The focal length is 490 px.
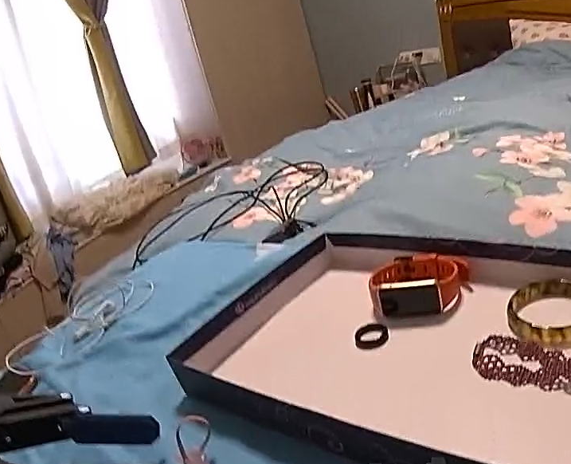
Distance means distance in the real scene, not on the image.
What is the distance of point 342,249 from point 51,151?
240.0cm

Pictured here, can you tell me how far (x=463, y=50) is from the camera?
7.353 feet

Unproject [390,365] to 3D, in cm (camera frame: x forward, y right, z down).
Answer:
(28.3, 6.3, 8.0)

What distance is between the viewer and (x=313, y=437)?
23.7 centimetres

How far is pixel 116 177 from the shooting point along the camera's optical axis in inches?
103.13

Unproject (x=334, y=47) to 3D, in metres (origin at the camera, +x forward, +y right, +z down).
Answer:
(2.911, 0.246, -1.162)

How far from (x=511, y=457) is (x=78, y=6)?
9.271 feet

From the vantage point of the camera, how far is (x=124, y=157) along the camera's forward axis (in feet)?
8.629

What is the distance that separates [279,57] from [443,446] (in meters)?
2.897

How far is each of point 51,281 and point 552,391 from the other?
86.61 inches

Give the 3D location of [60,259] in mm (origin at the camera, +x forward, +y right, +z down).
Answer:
(2098, -1040, 65)

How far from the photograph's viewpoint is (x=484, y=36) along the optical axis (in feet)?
6.906

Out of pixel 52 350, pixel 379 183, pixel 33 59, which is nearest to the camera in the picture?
pixel 52 350

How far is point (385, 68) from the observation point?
2683 mm

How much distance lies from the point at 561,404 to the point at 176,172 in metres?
2.484

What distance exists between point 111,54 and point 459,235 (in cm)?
249.2

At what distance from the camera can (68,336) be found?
50.8 centimetres

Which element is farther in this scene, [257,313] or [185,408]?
[257,313]

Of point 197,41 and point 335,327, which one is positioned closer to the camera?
point 335,327

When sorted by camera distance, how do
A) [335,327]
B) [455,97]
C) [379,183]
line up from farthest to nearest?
[455,97]
[379,183]
[335,327]

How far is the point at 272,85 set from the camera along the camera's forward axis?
112.25 inches

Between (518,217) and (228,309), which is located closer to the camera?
(228,309)

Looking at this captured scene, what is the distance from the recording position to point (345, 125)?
1452mm
